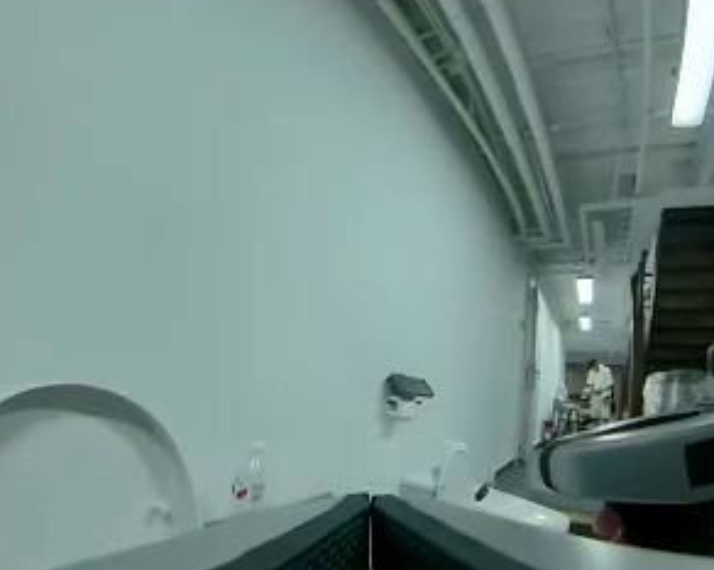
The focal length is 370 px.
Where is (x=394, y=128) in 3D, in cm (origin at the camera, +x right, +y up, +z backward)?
(15.9, 67.0, -152.8)

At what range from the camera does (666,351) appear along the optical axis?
331.9 cm

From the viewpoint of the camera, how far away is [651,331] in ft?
10.82

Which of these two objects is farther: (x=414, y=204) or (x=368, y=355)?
(x=414, y=204)

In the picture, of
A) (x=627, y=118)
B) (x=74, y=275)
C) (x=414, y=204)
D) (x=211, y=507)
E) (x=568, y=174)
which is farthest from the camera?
(x=568, y=174)

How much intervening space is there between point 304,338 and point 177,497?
1.974ft

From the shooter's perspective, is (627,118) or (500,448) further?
(500,448)

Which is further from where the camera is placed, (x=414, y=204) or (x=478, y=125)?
(x=478, y=125)

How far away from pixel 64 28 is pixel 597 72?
2.36m

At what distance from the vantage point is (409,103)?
5.437ft

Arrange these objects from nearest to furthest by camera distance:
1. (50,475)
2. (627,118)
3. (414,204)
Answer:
(50,475), (414,204), (627,118)

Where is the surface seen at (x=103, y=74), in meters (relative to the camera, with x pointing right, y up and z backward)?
(-0.491, 0.418, -0.601)

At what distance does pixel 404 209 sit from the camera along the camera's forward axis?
154.4cm

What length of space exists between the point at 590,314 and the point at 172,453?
4714 mm

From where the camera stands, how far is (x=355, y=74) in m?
1.30

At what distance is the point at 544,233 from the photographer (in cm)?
306.8

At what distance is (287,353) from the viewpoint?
3.146 ft

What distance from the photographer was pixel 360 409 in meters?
1.21

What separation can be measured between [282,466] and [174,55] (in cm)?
103.7

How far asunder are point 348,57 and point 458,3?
50.8 centimetres

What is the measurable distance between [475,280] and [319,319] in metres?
1.46

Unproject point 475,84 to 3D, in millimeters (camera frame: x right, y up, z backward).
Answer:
(603, 1044, -1762)

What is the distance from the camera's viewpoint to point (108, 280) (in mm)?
611
